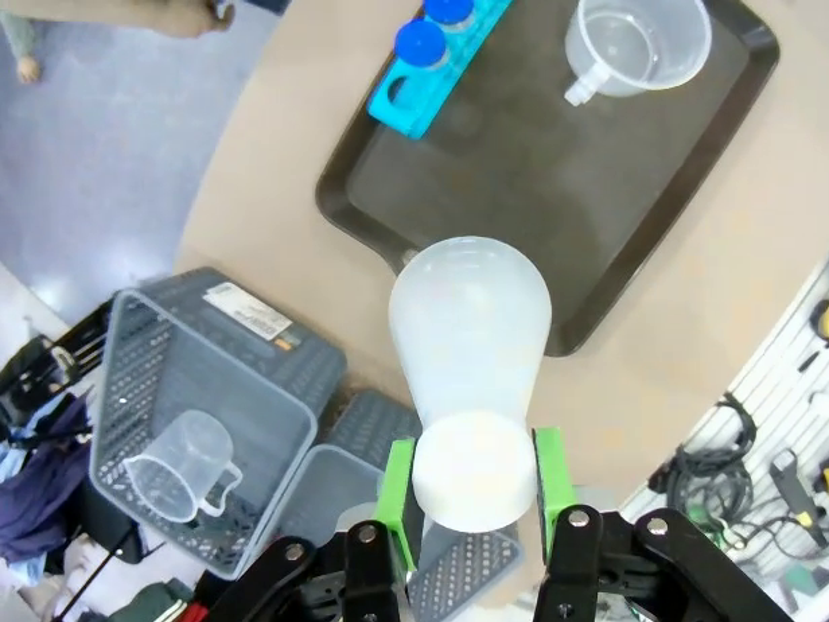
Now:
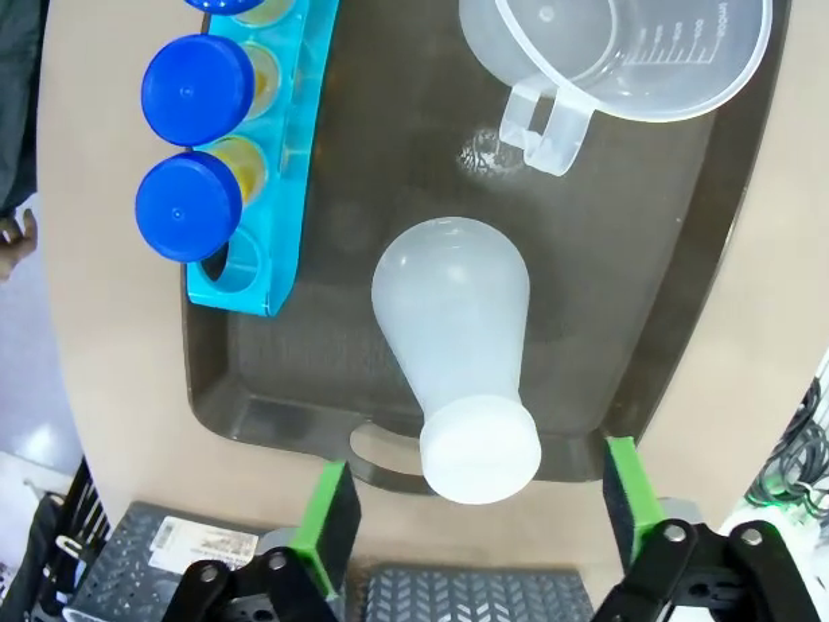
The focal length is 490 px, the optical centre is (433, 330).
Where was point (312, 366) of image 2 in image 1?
[402, 197]
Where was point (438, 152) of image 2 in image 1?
[528, 99]
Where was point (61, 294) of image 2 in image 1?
[254, 91]
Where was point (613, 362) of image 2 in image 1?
[589, 275]
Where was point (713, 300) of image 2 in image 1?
[669, 264]
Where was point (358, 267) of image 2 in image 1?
[459, 145]
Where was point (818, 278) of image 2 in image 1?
[754, 287]
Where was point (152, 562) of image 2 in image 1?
[206, 298]
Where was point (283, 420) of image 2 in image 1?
[365, 225]
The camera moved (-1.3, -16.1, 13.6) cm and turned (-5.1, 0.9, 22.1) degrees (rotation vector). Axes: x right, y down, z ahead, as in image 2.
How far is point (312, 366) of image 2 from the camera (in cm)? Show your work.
Match in image 1: (402, 197)
Lens distortion: small
With the camera's turn undone = (402, 197) rotated by (5.1, -0.9, -22.1) degrees = (336, 174)
Disparity in y = 174 - 366 = -192 px
Pixels from centre = 174 - 330 = -156 px
Depth = (focal length × move down - pixels from centre × move ahead) / disparity = (490 × (-16.1) - (-156) × 13.6) / (-192) = (-7889 - (-2121.6)) / (-192) = -5767.4 / (-192) = 30.0 cm
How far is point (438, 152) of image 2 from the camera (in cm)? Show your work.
Match in image 1: (528, 99)
Lens distortion: too large to triangulate
Estimated depth ≈ 23.5 cm
